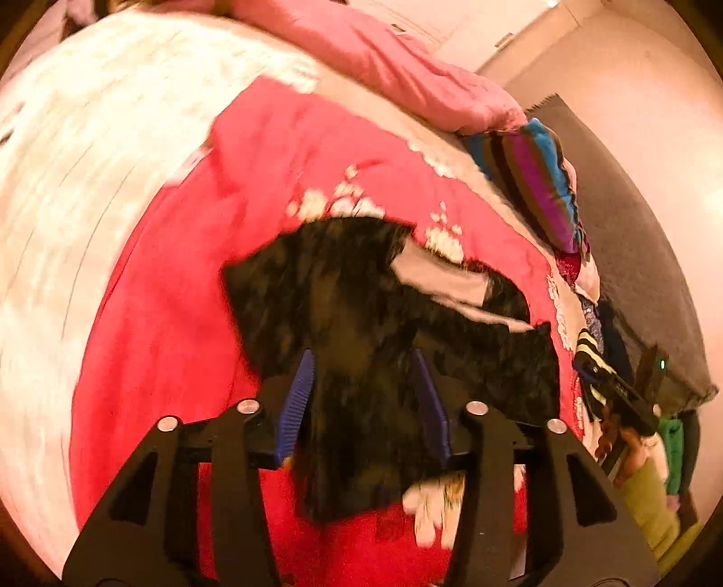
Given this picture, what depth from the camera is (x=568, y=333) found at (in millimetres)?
632

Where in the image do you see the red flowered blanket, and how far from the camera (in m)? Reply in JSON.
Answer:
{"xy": [181, 316], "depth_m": 0.159}

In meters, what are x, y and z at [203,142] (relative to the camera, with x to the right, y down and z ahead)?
(-0.167, -0.155, 0.233)

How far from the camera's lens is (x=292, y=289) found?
195 millimetres

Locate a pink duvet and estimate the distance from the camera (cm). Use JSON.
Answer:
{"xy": [384, 68], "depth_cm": 53.1}

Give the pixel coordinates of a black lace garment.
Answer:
(362, 316)

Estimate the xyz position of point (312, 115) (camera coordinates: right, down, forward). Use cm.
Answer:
(-6.7, -24.0, 33.2)

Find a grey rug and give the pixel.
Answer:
(633, 253)

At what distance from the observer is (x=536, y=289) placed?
55.6cm

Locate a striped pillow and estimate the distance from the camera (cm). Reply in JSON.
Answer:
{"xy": [533, 181], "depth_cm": 65.6}

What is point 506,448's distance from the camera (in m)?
0.06

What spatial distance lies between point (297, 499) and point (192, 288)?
16.4 cm

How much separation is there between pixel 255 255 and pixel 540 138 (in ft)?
2.48

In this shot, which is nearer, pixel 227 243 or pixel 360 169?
pixel 227 243

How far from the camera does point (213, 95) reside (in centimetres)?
27.0

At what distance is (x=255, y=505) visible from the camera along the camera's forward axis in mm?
43

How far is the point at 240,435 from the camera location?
62 mm

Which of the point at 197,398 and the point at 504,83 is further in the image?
the point at 504,83

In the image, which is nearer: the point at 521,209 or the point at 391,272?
the point at 391,272

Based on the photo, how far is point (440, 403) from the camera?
0.256 feet

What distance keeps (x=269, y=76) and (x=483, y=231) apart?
47.2cm

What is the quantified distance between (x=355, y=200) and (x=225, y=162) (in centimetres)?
16.0
